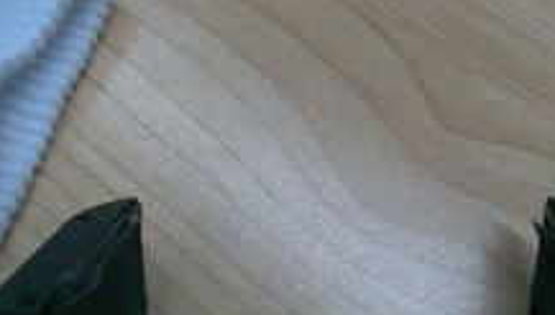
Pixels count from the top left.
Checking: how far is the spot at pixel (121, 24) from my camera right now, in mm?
About 130 millimetres from the camera.
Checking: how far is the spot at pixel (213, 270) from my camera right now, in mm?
About 107 millimetres from the camera.
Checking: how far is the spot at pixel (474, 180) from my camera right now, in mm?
About 113 millimetres from the camera.
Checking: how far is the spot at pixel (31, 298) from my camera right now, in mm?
About 63 millimetres from the camera.
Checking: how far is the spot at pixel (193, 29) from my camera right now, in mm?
About 128 millimetres from the camera.
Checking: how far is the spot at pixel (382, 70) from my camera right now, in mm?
About 123 millimetres from the camera.
